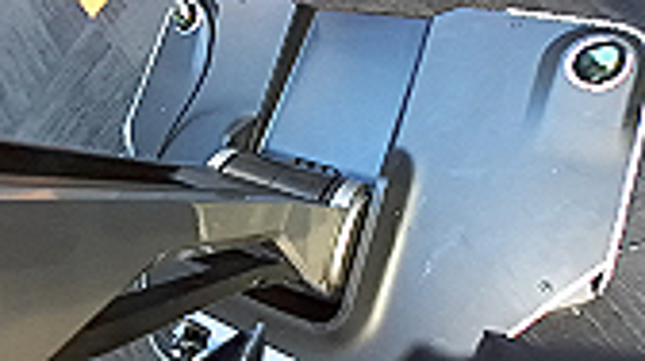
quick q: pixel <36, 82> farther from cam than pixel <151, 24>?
Yes
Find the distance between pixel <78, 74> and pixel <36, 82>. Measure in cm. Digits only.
19.1
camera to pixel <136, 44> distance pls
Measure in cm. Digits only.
92.4
